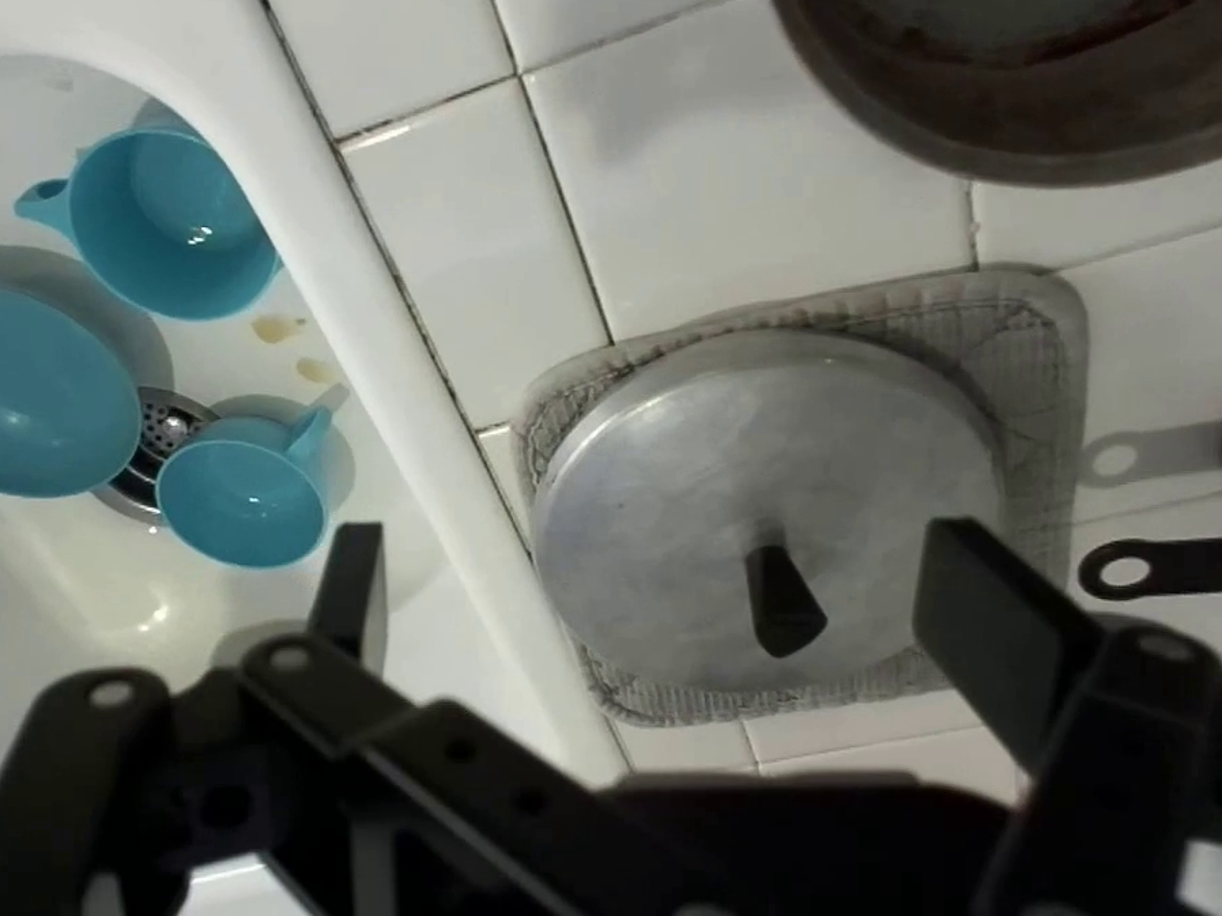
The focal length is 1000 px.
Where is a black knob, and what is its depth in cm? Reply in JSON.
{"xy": [783, 603], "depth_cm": 30.5}
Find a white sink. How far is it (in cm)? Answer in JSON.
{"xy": [357, 291], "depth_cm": 31.3}
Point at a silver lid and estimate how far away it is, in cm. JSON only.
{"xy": [670, 467], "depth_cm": 31.1}
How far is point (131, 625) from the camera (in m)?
0.692
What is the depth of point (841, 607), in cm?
34.3
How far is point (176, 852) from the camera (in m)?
0.113
